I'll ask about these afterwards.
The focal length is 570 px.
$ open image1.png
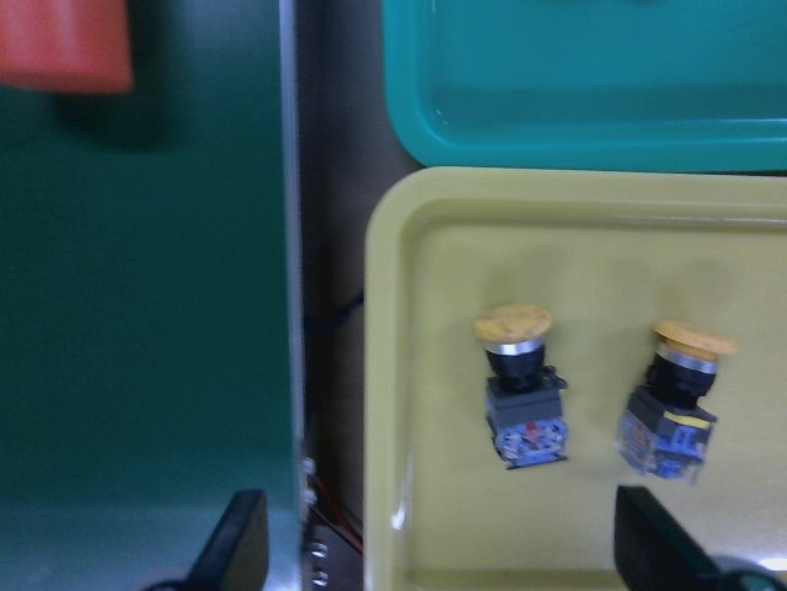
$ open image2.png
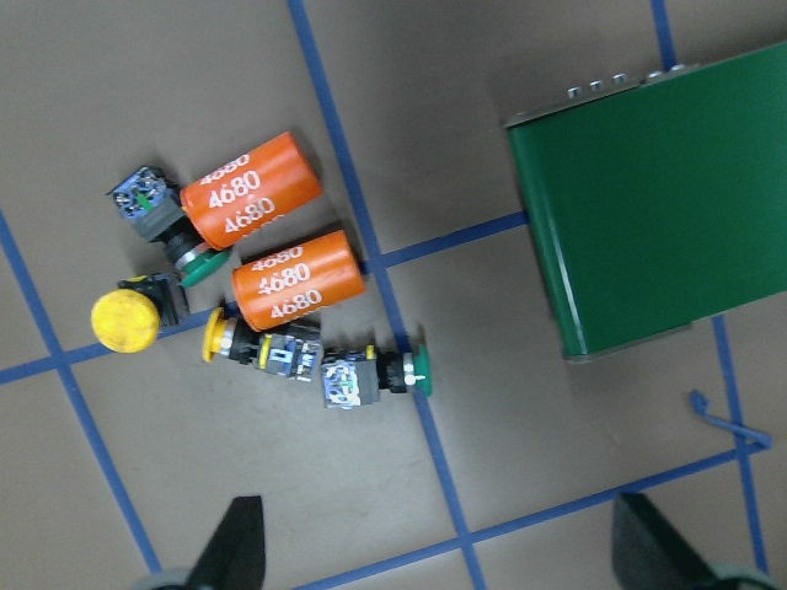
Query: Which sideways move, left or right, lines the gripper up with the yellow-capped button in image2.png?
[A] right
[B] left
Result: [B] left
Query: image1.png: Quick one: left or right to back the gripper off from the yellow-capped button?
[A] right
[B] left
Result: [B] left
